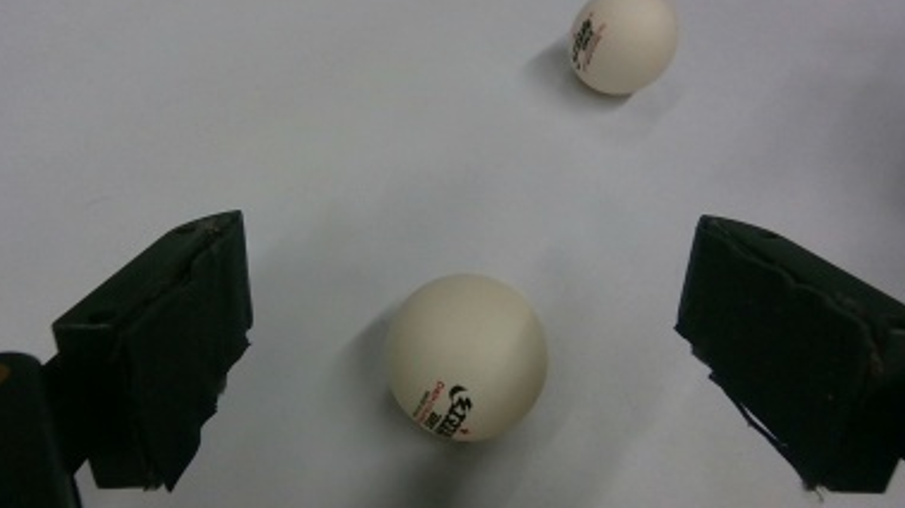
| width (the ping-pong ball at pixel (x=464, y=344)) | 4 cm |
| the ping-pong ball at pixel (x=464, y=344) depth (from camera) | 11 cm |
